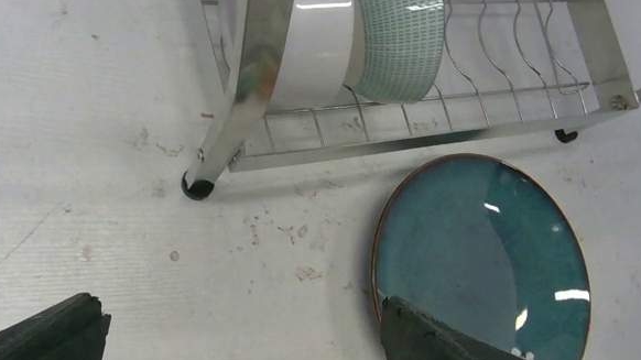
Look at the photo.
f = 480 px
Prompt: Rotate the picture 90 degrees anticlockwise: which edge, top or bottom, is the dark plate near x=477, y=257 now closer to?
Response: top

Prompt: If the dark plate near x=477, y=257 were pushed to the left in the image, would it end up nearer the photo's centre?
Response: yes

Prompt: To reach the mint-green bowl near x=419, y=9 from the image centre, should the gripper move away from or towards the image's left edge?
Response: away from

